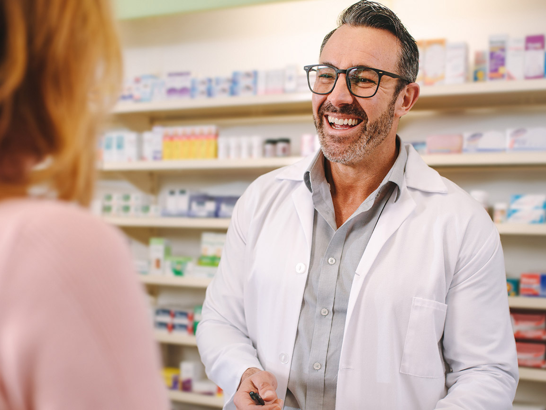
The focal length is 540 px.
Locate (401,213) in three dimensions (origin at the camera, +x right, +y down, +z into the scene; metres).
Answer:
(0.37, 0.02, 1.52)

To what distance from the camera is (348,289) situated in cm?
146

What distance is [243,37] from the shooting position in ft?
11.2

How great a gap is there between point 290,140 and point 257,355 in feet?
5.28

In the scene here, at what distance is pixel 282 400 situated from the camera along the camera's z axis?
1367 mm

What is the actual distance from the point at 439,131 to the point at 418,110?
0.16 meters

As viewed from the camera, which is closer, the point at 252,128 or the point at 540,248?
the point at 540,248

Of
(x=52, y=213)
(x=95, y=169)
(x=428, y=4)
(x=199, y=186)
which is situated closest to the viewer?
(x=52, y=213)

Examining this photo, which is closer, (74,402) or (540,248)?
(74,402)

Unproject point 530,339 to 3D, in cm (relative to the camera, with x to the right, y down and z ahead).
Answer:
(121, 63, 249)

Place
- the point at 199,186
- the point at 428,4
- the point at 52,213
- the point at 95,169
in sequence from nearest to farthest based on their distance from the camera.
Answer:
the point at 52,213
the point at 95,169
the point at 428,4
the point at 199,186

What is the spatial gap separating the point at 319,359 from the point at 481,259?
51 cm

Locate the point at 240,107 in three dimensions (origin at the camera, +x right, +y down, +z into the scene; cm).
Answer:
(-19, -58, 318)

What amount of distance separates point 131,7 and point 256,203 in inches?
81.3

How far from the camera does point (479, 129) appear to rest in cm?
279

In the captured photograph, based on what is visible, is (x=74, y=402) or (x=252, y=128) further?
(x=252, y=128)

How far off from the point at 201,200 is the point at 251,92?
683mm

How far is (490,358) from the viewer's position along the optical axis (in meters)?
1.37

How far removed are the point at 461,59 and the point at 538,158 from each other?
599 mm

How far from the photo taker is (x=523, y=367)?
2.46 m

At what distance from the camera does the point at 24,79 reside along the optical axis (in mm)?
504

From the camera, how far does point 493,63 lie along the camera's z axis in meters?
2.51

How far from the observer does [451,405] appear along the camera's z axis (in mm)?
1292
